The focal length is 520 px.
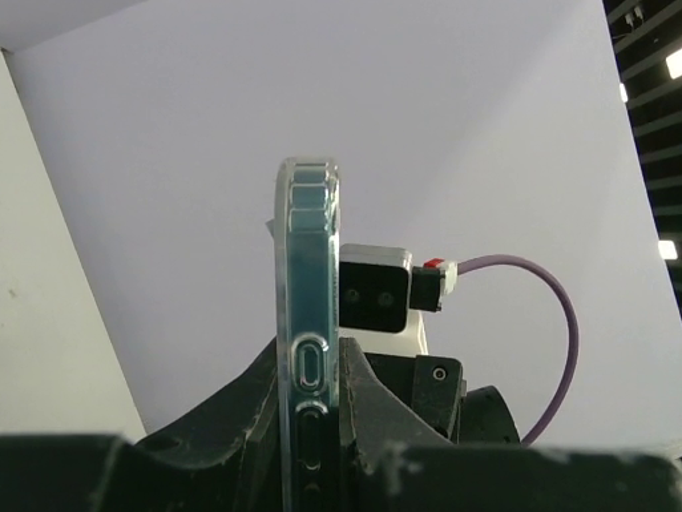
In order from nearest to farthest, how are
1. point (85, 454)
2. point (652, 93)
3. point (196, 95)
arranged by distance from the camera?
point (85, 454), point (196, 95), point (652, 93)

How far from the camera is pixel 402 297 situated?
272mm

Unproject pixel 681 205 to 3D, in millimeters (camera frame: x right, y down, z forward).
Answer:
(1830, -271, 2818)

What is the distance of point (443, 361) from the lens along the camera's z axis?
0.819ft

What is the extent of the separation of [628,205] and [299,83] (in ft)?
1.910

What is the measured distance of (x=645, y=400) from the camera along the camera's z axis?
0.896 meters

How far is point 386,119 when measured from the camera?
2.839ft

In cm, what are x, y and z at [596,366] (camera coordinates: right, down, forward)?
(43.9, 19.0, 88.9)

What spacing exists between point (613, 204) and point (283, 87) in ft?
1.902

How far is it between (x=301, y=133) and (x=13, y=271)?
0.462 metres

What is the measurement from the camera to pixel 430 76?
864mm

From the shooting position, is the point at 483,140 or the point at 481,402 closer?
the point at 481,402

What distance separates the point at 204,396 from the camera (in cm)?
86.7

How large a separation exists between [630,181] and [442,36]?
1.296 ft

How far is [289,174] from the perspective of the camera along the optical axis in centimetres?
9.6

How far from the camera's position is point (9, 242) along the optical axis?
66.5 centimetres

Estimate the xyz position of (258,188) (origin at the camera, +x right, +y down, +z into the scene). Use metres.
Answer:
(-0.135, -0.110, 0.862)

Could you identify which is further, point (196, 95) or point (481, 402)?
point (196, 95)

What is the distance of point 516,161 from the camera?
872mm

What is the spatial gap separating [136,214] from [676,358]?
0.952 metres

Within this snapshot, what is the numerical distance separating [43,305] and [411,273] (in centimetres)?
60.1

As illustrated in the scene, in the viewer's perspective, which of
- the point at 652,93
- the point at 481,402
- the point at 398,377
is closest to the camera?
the point at 398,377

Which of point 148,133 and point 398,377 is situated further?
point 148,133
